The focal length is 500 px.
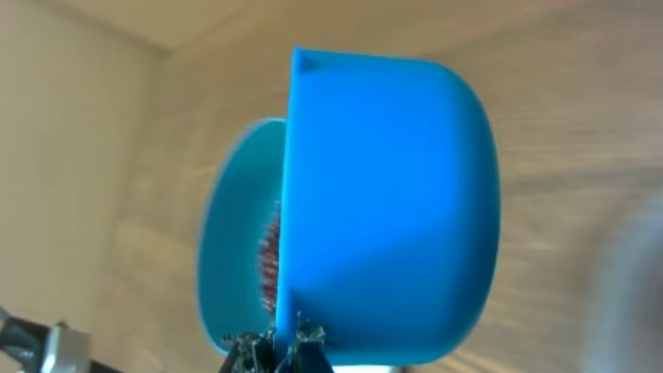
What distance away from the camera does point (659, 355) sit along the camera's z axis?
0.755ft

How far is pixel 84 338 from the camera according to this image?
0.311 meters

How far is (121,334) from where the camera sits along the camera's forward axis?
0.795m

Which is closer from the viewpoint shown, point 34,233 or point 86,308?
point 34,233

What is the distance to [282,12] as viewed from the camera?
0.625 metres

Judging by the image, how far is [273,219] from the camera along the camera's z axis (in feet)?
1.390

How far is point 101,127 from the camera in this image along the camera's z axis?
986 millimetres

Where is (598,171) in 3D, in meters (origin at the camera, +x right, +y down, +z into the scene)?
(0.139, -0.008, 0.270)

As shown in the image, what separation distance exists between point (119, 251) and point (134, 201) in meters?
0.101

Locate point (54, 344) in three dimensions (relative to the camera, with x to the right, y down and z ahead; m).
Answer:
(-0.169, 0.097, 0.289)

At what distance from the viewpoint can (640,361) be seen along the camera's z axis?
0.235 m

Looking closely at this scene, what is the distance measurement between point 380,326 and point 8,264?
3.443 ft

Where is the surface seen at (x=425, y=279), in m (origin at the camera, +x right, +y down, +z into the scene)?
(0.018, 0.018, 0.100)

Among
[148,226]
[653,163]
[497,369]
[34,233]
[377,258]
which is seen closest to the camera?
[377,258]

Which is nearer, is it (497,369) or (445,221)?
(445,221)

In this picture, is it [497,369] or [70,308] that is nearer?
[497,369]

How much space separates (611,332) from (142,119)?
0.974 m

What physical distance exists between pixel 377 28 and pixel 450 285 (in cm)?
39.1

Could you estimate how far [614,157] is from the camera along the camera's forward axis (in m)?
0.266

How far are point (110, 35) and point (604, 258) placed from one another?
0.980 metres

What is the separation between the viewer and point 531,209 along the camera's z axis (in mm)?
295

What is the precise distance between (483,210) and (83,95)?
1022mm

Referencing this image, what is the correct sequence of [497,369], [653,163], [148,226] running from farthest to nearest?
[148,226], [497,369], [653,163]
